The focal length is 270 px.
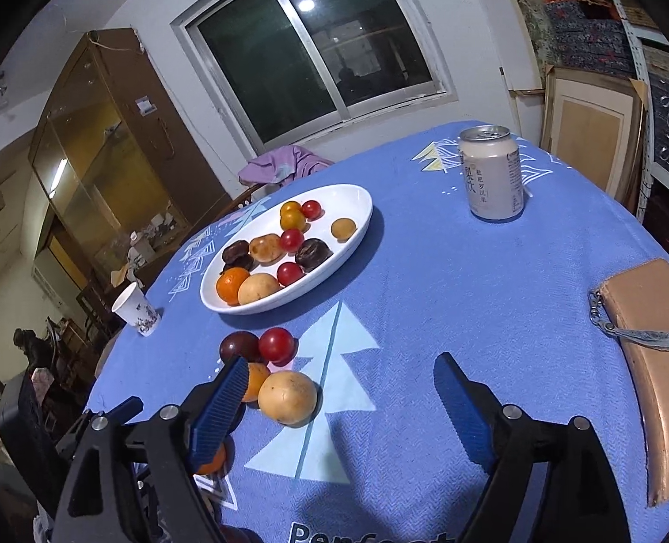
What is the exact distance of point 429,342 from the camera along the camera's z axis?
0.602ft

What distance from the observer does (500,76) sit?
900mm

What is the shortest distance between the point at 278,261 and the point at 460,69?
1323 mm

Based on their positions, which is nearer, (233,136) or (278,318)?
(278,318)

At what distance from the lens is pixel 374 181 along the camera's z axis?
441 millimetres

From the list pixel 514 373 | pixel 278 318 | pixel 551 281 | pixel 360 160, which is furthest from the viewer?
pixel 360 160

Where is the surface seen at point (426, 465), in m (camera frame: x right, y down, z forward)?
(0.052, 0.110, 0.119)

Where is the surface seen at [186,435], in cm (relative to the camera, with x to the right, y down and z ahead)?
(-4.5, 4.9, 6.2)

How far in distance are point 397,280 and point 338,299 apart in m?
0.060

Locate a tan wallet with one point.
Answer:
(657, 355)

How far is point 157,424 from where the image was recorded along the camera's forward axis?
60mm

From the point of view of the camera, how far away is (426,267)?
0.243m

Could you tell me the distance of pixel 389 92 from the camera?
1.185 meters

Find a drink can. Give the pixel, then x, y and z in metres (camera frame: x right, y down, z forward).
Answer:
[492,174], at (0.146, -0.092, 0.211)

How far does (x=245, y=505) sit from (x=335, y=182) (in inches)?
19.96

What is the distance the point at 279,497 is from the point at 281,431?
5.4 cm

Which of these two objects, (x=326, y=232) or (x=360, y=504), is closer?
(x=360, y=504)

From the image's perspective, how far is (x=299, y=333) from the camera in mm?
248

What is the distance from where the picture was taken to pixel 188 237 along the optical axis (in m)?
1.159
